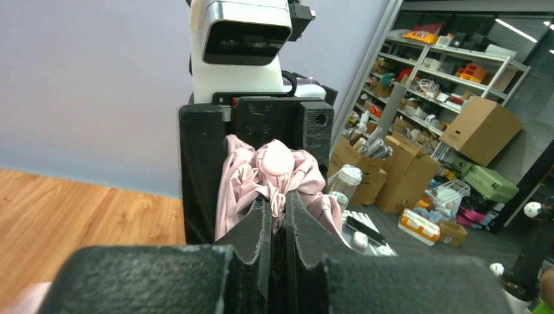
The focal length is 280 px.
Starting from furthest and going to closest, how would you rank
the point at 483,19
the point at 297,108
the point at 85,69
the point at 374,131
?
the point at 483,19 → the point at 374,131 → the point at 85,69 → the point at 297,108

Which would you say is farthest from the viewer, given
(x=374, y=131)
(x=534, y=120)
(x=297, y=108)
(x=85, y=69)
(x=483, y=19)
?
(x=483, y=19)

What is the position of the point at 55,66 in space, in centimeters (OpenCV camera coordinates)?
(-51.1, -21.1, 62.9)

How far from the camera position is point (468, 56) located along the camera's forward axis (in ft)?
13.431

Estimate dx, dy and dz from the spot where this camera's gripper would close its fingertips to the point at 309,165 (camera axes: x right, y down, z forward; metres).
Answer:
(0.016, -0.015, 0.000)

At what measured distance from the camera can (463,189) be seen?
3.549 meters

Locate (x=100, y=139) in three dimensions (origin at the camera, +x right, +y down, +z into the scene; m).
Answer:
(-0.469, -0.054, 0.722)

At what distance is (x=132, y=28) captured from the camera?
621 mm

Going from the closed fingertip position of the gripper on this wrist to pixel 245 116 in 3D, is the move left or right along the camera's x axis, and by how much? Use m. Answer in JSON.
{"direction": "left", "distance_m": 0.020}

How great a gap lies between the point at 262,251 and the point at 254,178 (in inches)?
2.60

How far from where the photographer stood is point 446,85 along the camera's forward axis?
14.544 ft

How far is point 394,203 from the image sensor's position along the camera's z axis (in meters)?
3.119

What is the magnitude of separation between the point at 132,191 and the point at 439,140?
411.0cm

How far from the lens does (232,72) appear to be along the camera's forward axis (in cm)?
17.9

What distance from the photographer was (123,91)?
2.232ft

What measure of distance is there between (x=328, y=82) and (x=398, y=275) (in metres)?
0.766

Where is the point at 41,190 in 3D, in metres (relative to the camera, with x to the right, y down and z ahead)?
(-0.556, 0.070, 0.643)

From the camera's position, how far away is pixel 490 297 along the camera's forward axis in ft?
0.101

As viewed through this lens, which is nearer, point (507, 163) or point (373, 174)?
point (373, 174)

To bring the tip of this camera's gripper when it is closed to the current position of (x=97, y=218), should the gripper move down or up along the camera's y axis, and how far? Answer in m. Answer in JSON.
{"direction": "down", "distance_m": 0.114}

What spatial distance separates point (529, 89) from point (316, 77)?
4222 millimetres

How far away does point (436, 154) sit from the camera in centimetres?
388.9

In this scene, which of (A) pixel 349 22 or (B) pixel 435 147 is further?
(B) pixel 435 147

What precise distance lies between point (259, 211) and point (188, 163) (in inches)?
2.40

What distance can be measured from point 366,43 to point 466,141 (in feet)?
11.266

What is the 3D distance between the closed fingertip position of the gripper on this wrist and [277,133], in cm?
4.4

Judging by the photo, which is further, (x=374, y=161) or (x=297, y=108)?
(x=374, y=161)
